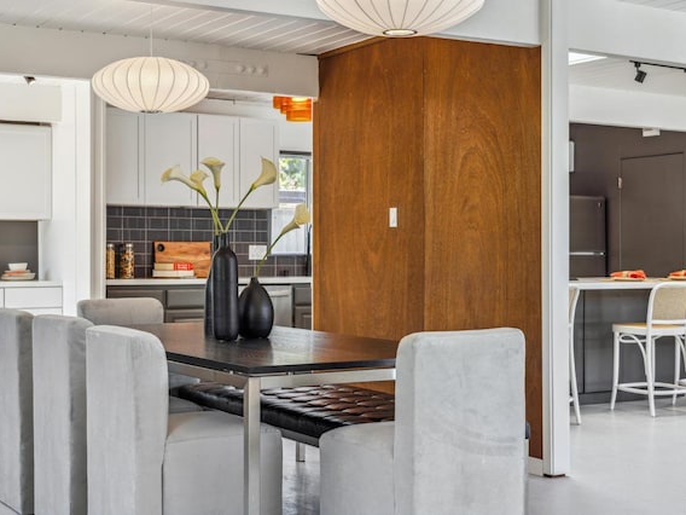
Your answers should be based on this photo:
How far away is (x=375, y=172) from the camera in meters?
6.07

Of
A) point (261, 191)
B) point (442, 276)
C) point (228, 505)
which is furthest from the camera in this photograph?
point (261, 191)

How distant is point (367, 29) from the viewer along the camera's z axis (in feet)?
12.4

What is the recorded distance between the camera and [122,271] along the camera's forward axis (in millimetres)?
8268

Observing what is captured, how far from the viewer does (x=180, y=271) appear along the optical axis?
8400 millimetres

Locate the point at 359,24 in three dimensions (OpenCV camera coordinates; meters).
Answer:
(0.06, -0.87, 3.74)

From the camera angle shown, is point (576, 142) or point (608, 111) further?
point (576, 142)

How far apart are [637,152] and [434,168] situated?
17.2 feet

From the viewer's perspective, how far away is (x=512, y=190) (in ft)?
17.2

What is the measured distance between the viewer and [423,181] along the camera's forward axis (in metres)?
5.59

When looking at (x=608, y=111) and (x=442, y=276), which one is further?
(x=608, y=111)

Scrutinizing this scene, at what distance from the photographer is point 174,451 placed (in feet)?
10.8

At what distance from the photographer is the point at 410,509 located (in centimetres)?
298

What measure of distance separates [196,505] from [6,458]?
1.39 m

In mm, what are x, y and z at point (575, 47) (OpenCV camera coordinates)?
(1209, -1089, 5206)

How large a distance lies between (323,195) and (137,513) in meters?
3.64

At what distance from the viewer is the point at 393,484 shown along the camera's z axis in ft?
10.00

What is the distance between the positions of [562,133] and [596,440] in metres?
1.95

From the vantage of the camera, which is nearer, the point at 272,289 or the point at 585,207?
the point at 272,289

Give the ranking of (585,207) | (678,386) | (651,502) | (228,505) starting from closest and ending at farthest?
(228,505) → (651,502) → (678,386) → (585,207)

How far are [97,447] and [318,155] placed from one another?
353cm

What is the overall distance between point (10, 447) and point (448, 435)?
216 cm

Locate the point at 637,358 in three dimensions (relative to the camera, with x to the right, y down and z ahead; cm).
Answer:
(217, 75, 740)
